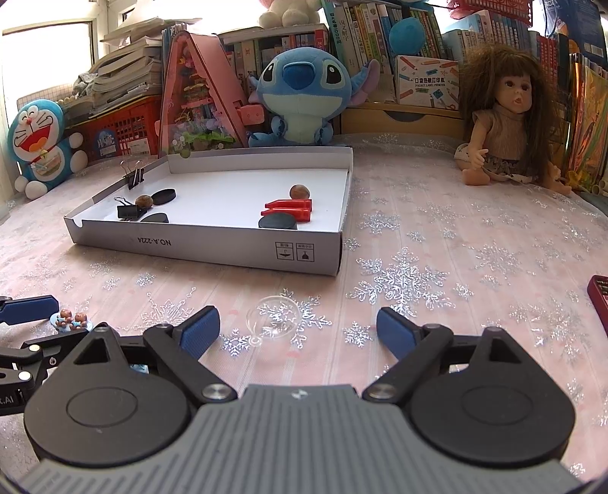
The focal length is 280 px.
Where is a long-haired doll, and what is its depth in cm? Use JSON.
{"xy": [507, 107], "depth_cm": 31.2}
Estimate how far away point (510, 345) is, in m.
0.067
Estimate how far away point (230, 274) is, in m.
0.205
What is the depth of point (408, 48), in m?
0.405
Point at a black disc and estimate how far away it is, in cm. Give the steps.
Position in the image: (275, 220)
Edge pixels: (260, 219), (296, 221)
Size in pixels = √((296 − 260)² + (221 − 219)²) = 36 px
Physical size ≈ 3.2 cm
Distance = focal length × physical size / size in pixels = 280 × 3.2 / 36 = 24.9 cm
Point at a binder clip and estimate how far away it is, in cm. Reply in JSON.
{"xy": [133, 177], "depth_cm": 35.0}
